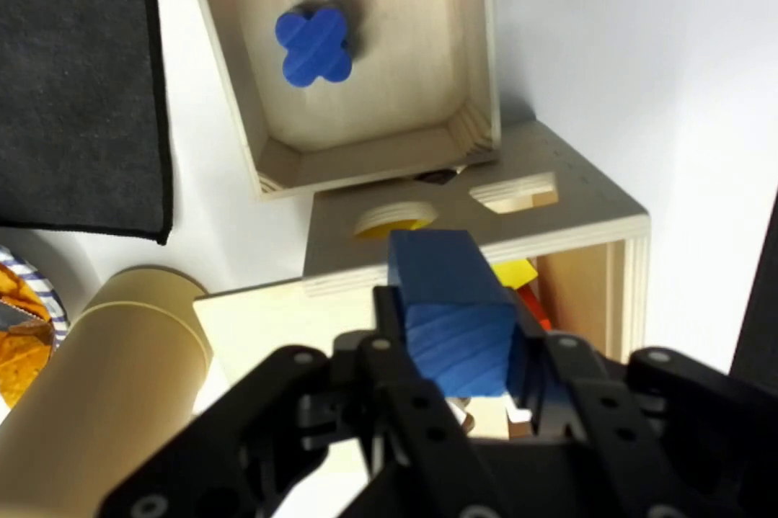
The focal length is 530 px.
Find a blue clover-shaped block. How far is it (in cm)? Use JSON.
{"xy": [314, 47], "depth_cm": 26.4}
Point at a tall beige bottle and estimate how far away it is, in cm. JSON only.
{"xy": [87, 389], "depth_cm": 27.6}
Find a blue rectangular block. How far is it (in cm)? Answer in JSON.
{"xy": [441, 263], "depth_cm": 16.6}
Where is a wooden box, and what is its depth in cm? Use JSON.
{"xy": [588, 201], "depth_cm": 22.1}
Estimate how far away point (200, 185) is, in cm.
34.9
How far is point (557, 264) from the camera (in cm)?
30.5
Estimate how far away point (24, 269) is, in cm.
33.9
